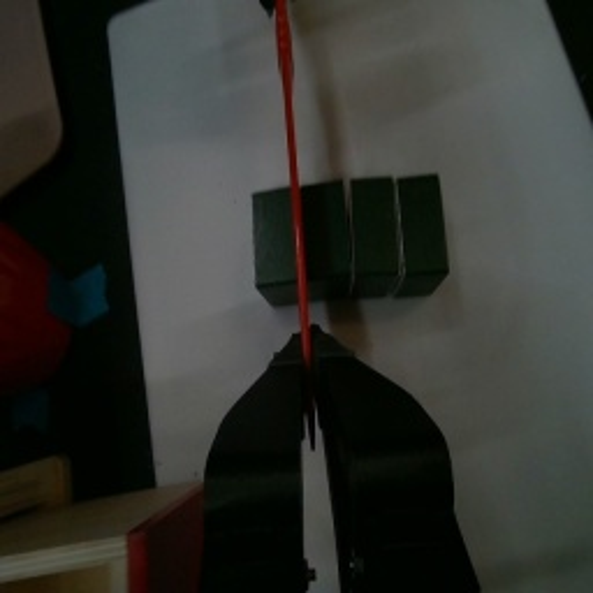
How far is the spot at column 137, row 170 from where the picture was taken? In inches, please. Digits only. 8.2
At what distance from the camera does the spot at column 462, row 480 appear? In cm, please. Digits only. 16.1
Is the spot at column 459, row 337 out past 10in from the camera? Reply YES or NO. NO
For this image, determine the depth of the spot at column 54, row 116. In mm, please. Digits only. 214
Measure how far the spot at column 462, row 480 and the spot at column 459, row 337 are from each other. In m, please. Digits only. 0.049
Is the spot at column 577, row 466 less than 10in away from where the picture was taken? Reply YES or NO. YES
